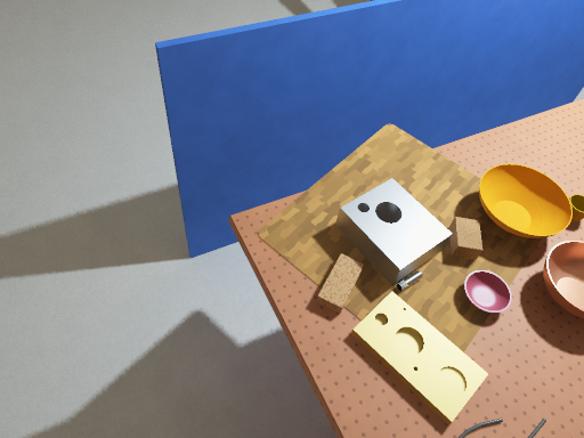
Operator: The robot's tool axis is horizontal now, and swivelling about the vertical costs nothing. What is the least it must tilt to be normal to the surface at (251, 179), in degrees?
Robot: About 0°.
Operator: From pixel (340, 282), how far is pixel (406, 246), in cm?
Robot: About 12.9 cm.
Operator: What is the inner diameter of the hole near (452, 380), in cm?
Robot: About 4.4 cm.
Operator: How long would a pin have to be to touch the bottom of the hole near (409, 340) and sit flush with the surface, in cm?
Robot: About 1.0 cm.
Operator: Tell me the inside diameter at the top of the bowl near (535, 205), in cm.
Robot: About 17.0 cm.
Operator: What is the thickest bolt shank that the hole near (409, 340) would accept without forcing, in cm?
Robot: About 4.7 cm.
